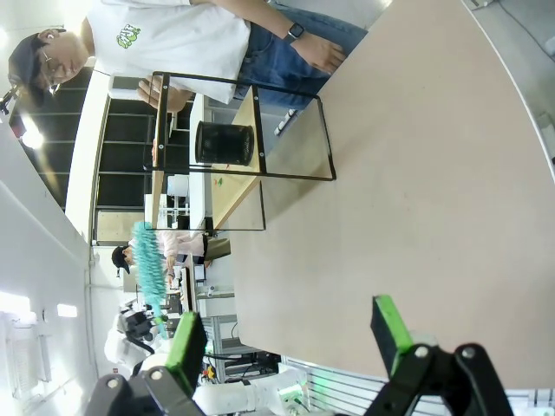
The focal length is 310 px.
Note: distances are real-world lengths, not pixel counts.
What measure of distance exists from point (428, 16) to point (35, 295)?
12.839ft

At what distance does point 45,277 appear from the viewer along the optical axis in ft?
10.038

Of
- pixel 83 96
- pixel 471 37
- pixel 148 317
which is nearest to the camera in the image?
pixel 471 37

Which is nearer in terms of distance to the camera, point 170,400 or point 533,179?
point 170,400

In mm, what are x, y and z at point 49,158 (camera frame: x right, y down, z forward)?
(-4588, -1129, 5021)

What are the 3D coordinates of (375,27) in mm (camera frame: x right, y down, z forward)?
(176, -339, 476)

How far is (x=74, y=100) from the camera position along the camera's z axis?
17.679 feet

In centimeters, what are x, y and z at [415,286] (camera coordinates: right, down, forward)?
(20.0, 10.5, 41.4)

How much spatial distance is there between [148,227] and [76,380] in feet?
14.726

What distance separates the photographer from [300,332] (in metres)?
0.740

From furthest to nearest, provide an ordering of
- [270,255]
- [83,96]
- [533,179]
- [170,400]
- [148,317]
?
[83,96] → [148,317] → [270,255] → [533,179] → [170,400]

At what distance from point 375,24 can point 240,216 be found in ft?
2.837

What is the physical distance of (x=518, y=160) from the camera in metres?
0.268

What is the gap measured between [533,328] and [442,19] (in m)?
0.417

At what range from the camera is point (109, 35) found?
2.110 feet

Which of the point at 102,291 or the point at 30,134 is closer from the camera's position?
the point at 30,134

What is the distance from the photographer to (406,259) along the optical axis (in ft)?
1.426

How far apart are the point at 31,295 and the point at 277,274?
3258mm

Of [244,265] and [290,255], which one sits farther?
[244,265]

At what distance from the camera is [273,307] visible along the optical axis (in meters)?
0.896

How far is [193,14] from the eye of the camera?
65.2cm

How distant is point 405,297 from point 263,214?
61.0 centimetres

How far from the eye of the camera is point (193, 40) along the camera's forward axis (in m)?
0.691
